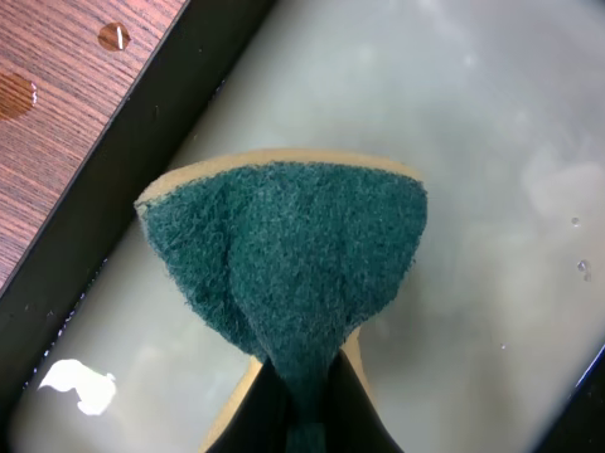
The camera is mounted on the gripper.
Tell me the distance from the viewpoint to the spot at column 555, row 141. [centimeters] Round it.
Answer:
approximately 15 centimeters
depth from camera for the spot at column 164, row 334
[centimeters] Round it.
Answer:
approximately 15 centimeters
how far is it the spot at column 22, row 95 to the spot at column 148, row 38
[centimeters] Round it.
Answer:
approximately 5 centimeters
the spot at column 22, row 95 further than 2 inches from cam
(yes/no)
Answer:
yes
